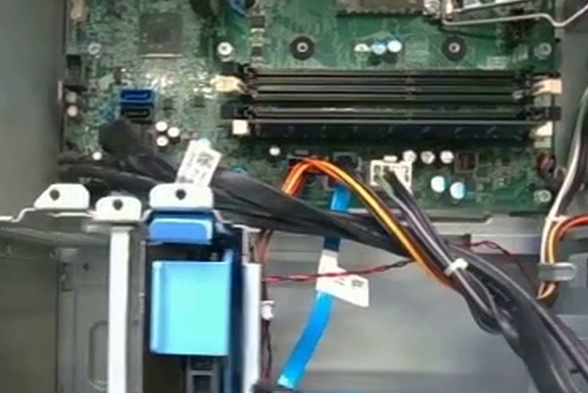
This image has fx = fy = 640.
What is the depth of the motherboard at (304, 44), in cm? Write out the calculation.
Actual size ≈ 24.4 cm
Edge pixels: (70, 44), (556, 44)
Size in pixels = 556 − 70 = 486 px
Distance from the camera = focal length × actual size / size in pixels = 640 × 24.4 / 486 = 32.1 cm
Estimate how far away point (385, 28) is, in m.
0.321
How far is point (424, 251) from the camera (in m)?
0.263
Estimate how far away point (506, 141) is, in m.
0.312
